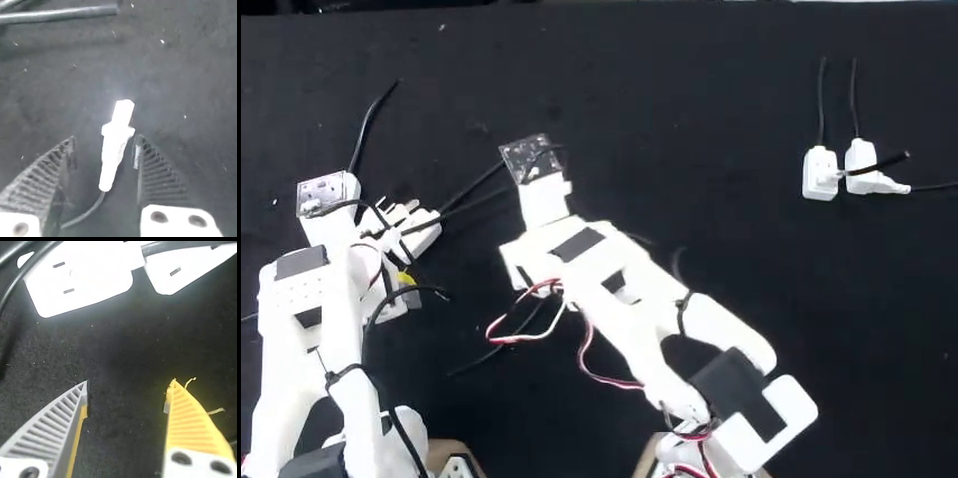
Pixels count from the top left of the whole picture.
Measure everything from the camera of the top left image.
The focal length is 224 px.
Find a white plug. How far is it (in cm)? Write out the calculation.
Location: (113, 153)
Edge pixels: (101, 170), (130, 100)
Size in the image = sqrt((130 - 101)^2 + (170 - 100)^2) = 76 px
Real size ≈ 4.6 cm
Distance from the camera = focal length * real size / size in the image = 224 * 4.6 / 76 = 13.6 cm
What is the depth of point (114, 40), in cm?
13.7
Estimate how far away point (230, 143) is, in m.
0.129
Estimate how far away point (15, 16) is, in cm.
12.9
